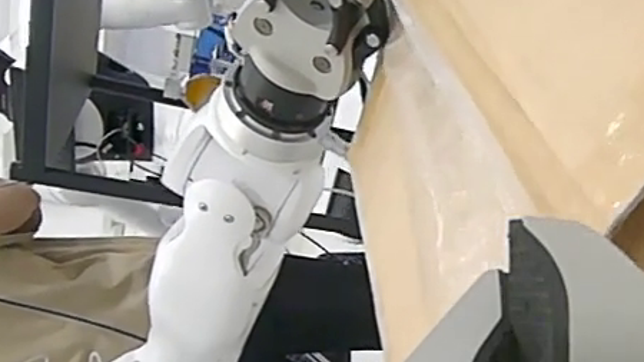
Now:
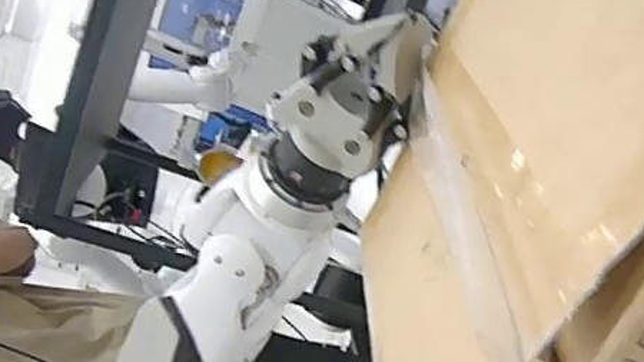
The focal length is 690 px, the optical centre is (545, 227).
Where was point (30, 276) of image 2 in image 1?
[40, 230]
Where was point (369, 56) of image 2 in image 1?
out of view
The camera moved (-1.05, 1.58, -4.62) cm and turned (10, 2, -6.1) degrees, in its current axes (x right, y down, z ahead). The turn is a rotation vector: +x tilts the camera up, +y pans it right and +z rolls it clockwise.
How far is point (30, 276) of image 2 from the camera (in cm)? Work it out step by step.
Same point in image 1: (40, 230)
Lens distortion: too large to triangulate
Depth by eye ~ 101.6 cm
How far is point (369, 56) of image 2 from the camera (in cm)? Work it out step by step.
Same point in image 1: out of view, so can't triangulate
Depth by eye ~ 40.8 cm
